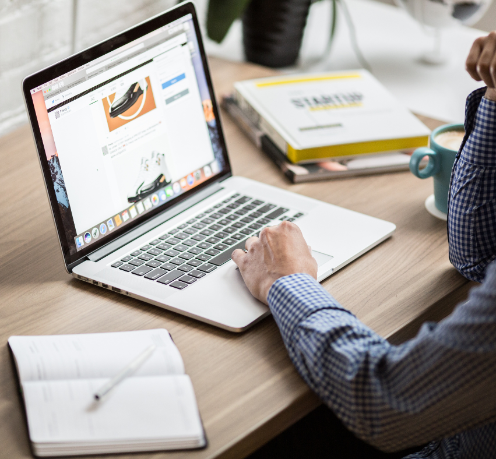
**Question:** nearer the camera? the laptop keyboard or the shirt cuff at (298, 301)
Answer in a sentence.
**Answer:** That would be the shirt cuff.

**Question:** What's the distance to the book with yellow cover at (329, 115) from the camera position, in inches? Answer in a sentence.
**Answer:** I'd say 53.8 inches.

**Question:** length the book with yellow cover at (329, 115) please
I need it in inches. Tell me briefly.
**Answer:** Somewhere around 11.7 inches.

